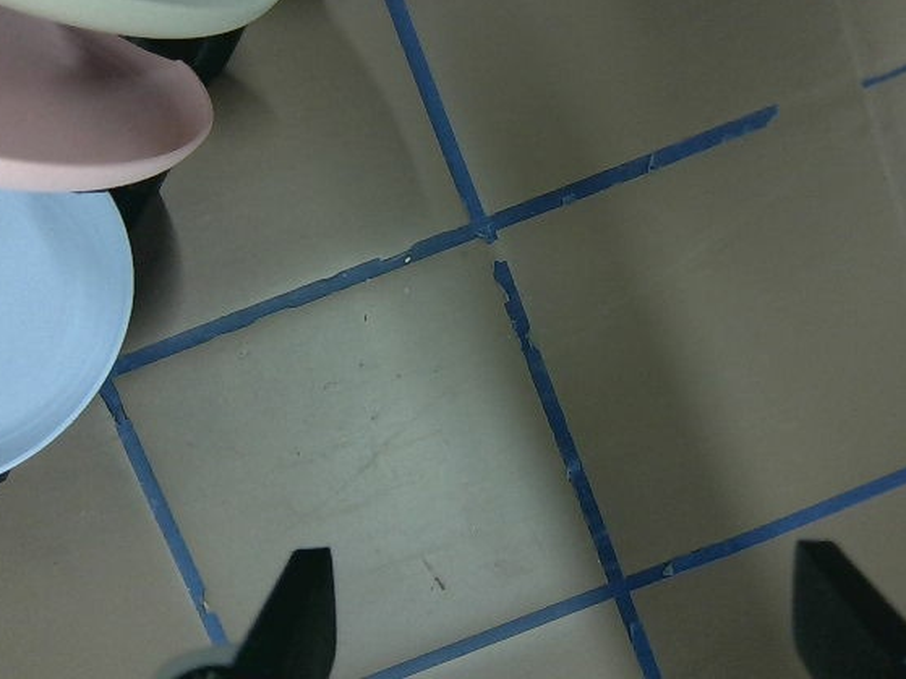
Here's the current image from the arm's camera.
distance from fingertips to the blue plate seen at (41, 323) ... 38.0 cm
